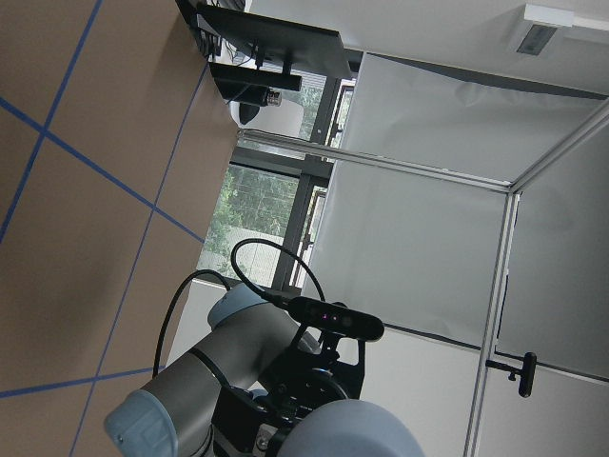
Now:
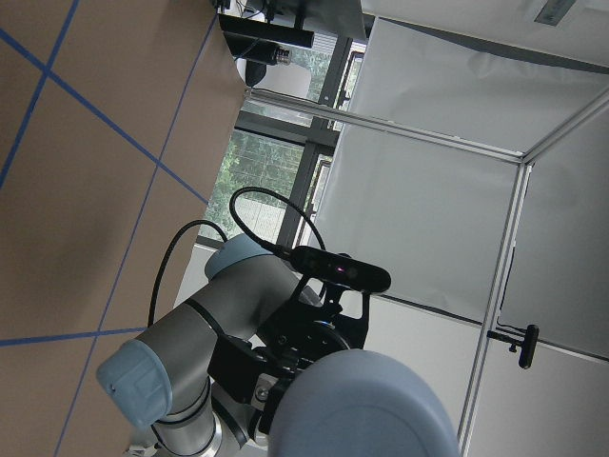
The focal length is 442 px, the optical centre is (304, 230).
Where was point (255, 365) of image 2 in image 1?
moved
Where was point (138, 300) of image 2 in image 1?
[136, 342]
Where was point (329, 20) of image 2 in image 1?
[316, 65]
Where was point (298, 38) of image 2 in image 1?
[286, 83]
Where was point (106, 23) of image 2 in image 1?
[100, 82]
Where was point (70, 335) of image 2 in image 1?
[69, 382]
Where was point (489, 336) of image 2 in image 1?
[488, 365]
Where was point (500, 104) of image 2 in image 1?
[489, 131]
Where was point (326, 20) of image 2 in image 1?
[313, 65]
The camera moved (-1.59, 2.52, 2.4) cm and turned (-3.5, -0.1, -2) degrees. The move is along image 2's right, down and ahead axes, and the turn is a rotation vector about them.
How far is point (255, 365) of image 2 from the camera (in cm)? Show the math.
Match in image 1: it moved, so can't triangulate
Estimated depth ≈ 30.1 cm
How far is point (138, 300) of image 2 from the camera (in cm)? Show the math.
Match in image 1: (136, 342)
Lens distortion: small
Without the rotation = (136, 342) rotated by (3.5, 0.1, 2) degrees = (136, 308)
Parallax in y = 308 - 300 = 8 px, too small to triangulate
Estimated depth ≈ 110.4 cm
